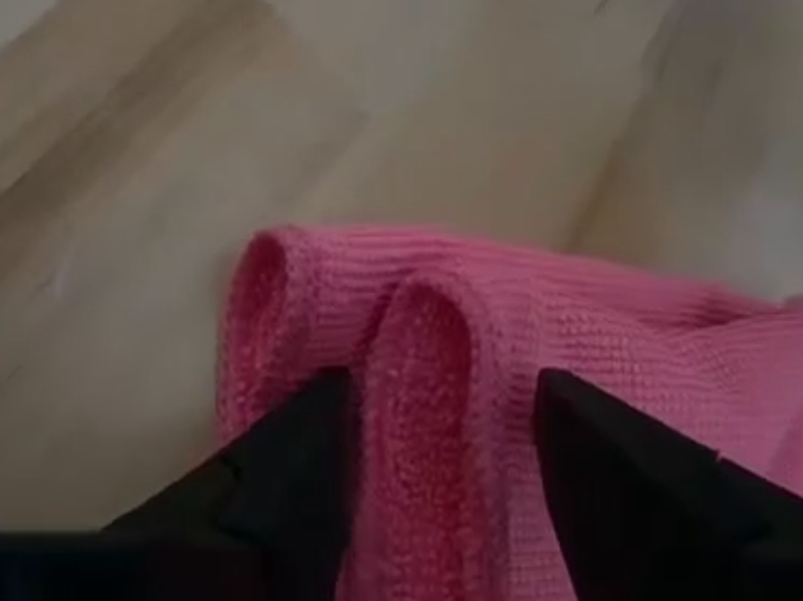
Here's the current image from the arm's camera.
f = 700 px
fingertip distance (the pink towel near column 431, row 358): 1.0 cm
